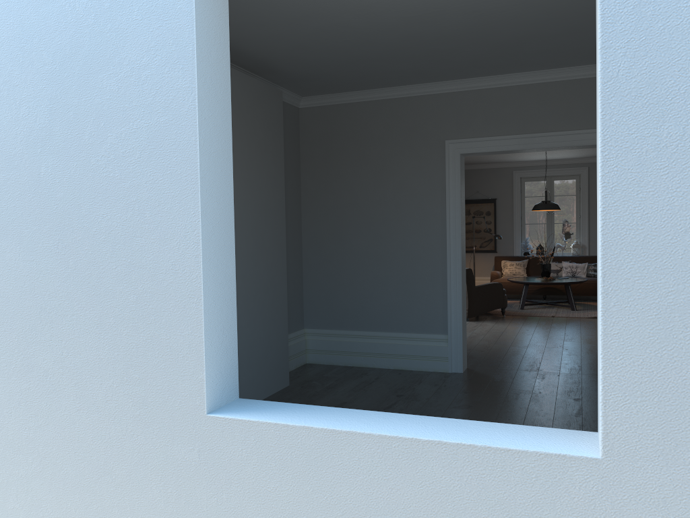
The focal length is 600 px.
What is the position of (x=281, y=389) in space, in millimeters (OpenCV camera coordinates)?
(-553, 1167, 5194)

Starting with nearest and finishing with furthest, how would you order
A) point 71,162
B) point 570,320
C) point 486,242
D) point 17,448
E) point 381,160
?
point 71,162 < point 17,448 < point 381,160 < point 570,320 < point 486,242

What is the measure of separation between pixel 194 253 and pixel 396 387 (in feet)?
11.7

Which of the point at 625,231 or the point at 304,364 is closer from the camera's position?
the point at 625,231

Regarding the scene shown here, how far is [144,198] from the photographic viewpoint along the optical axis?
1995mm

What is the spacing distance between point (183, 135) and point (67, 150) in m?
0.50

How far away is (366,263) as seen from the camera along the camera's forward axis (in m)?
5.99

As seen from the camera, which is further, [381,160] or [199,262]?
[381,160]

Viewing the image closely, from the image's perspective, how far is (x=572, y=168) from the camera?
11.9m

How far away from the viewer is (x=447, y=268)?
5654 millimetres

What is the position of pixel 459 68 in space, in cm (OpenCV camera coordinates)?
(99, -160, 513)

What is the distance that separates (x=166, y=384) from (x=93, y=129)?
910mm

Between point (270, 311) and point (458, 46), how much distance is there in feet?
8.45

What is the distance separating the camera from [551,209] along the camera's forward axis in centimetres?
996

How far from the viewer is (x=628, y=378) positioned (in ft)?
4.86

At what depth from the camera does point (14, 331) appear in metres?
2.24

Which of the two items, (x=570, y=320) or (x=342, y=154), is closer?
(x=342, y=154)

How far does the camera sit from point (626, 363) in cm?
148

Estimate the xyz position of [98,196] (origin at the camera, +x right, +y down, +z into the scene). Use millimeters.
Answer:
(-852, -202, 2066)

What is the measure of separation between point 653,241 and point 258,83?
3.94m

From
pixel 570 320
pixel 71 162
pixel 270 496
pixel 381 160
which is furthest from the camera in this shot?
pixel 570 320

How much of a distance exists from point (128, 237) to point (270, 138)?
315 cm

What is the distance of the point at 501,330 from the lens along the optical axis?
8.00m
